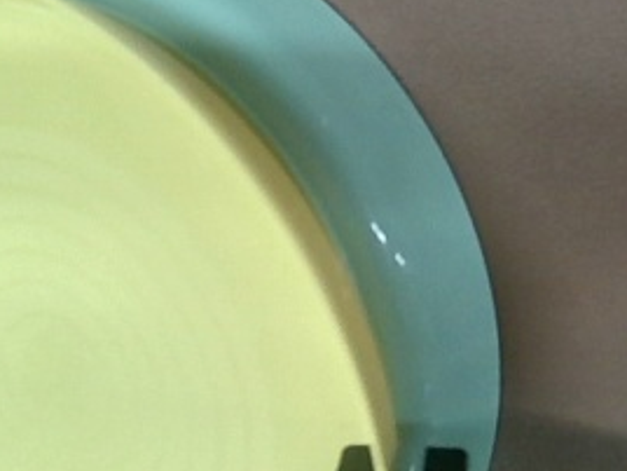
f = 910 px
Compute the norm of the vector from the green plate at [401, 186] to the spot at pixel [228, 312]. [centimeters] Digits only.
4.4
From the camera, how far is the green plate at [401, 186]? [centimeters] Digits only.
17.1
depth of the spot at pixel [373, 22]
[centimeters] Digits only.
16.9
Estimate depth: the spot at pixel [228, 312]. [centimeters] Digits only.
18.6
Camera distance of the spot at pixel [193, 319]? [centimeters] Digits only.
19.2
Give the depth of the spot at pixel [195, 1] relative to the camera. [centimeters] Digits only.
18.1
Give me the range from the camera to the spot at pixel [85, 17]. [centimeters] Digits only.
17.7
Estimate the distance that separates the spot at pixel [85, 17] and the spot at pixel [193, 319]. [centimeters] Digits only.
6.3
